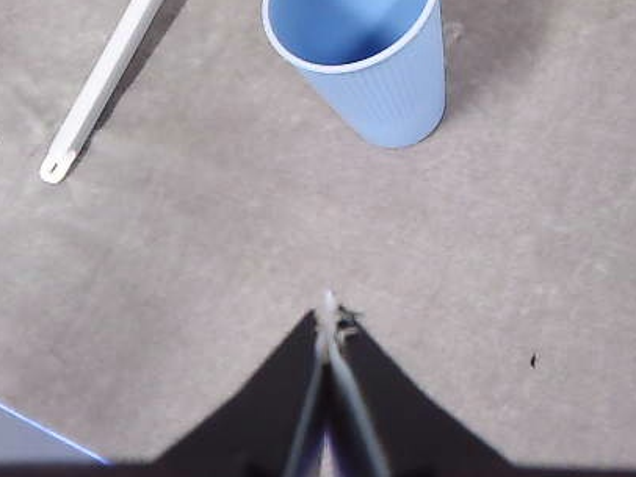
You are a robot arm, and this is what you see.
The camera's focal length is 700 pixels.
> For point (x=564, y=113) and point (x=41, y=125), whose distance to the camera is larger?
Point (x=41, y=125)
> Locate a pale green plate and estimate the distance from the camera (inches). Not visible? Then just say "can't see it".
can't see it
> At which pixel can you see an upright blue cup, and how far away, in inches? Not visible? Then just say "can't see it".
(x=365, y=30), 15.2 inches
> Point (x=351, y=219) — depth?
15.5 inches
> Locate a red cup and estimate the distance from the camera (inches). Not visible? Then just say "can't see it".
can't see it
